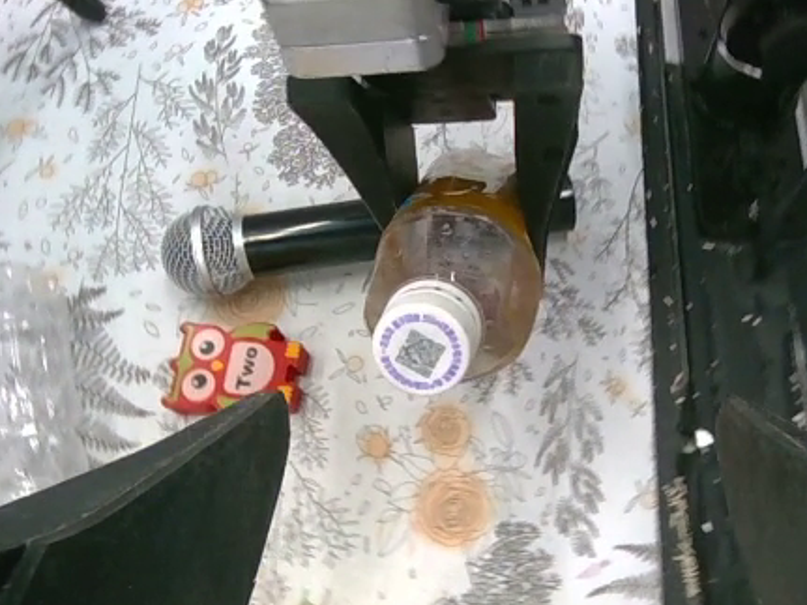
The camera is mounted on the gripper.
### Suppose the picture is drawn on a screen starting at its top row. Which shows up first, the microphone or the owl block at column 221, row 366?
the microphone

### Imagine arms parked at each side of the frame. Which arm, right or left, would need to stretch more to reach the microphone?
right

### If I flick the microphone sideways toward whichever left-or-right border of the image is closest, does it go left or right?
left

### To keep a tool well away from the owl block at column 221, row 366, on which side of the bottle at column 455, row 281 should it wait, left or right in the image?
right

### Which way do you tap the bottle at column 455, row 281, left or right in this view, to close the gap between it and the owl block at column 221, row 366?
left

